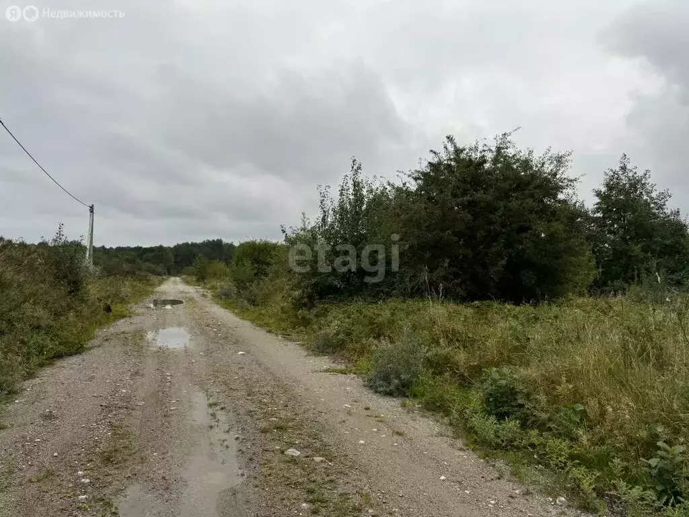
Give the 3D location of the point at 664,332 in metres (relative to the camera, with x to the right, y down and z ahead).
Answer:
(4.12, 0.95, 5.51)

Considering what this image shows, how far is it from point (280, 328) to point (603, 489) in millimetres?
10489

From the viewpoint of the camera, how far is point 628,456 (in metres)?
4.03

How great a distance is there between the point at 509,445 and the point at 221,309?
16.9 metres

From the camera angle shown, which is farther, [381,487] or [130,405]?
[130,405]

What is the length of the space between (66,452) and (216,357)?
15.5ft

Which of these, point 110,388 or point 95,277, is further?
point 95,277

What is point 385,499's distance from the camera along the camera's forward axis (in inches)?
141

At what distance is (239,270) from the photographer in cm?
2538

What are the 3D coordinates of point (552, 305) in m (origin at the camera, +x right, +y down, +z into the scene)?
(5.15, 1.16, 10.60)

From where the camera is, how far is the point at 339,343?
32.7ft

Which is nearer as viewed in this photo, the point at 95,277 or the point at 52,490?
the point at 52,490

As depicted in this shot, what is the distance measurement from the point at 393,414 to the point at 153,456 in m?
3.01

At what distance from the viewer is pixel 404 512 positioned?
3416 mm

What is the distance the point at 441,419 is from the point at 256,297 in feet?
52.4

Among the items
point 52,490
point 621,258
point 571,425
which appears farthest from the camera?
point 621,258

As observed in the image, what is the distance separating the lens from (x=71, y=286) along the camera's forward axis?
14133 millimetres

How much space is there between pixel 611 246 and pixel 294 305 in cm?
2554

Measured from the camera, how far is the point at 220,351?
31.4 feet

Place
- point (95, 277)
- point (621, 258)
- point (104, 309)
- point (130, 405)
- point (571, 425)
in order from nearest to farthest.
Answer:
point (571, 425) < point (130, 405) < point (104, 309) < point (95, 277) < point (621, 258)

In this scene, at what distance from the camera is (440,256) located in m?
13.6

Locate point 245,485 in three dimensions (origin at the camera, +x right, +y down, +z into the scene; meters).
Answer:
(-0.86, 1.98, 3.74)

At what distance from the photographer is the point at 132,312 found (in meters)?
16.5
